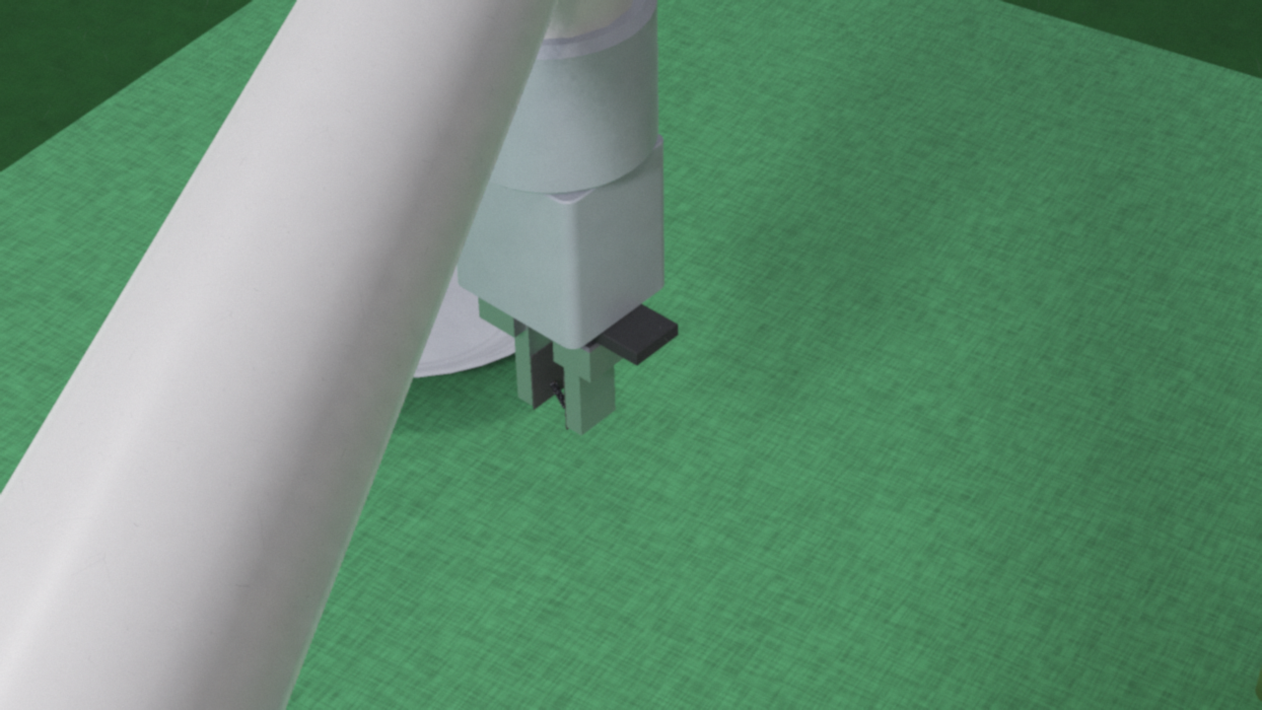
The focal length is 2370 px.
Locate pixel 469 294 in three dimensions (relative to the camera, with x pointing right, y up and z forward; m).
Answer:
(-0.078, 0.030, 1.152)

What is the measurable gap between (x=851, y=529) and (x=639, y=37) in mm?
359

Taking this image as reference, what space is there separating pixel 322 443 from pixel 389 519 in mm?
638

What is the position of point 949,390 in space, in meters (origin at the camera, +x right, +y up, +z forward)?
(0.149, -0.016, 1.109)

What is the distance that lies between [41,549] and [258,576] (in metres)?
0.034

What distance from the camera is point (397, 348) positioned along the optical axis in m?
0.436

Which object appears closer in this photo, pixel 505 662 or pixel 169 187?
pixel 505 662

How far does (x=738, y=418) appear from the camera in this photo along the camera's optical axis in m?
1.089

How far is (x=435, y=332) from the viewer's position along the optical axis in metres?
1.128

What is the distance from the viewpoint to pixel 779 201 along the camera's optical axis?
122.7 cm

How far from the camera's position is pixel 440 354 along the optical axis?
111.5 centimetres

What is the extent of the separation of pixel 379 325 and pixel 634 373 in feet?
2.251

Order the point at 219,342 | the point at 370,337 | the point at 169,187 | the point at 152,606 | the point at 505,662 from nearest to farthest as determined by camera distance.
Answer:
the point at 152,606
the point at 219,342
the point at 370,337
the point at 505,662
the point at 169,187

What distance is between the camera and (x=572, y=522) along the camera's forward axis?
3.383 ft

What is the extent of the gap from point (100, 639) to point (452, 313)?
2.644ft

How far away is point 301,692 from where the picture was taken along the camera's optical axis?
94.8 cm

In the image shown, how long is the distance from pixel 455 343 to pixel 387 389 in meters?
0.694

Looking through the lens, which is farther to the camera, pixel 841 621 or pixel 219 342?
pixel 841 621

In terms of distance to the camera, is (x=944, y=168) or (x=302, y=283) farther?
(x=944, y=168)

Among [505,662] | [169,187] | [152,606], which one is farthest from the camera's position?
[169,187]

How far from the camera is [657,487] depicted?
41.35 inches

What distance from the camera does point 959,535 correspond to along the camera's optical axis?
103.0 cm

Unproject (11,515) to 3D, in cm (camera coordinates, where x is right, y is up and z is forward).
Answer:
(-9.6, -2.5, 36.5)
